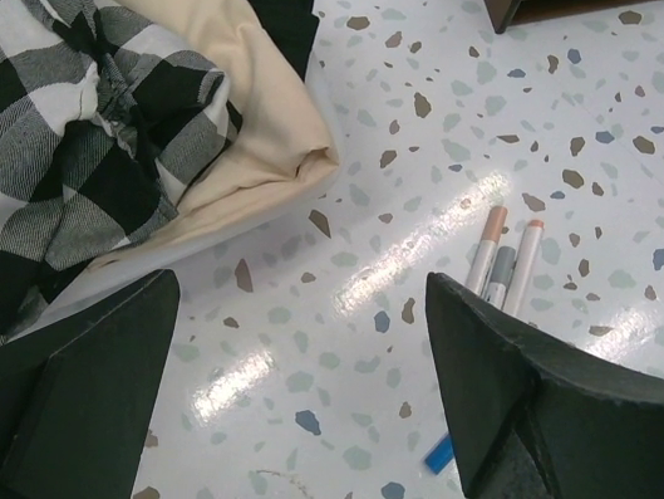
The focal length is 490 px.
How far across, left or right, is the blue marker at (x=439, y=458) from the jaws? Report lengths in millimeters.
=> 87 millimeters to the right
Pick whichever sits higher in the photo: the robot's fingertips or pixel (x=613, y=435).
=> the robot's fingertips
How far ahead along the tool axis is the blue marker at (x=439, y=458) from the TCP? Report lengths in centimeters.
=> 1.1 centimeters
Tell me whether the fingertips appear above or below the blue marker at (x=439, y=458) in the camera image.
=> above
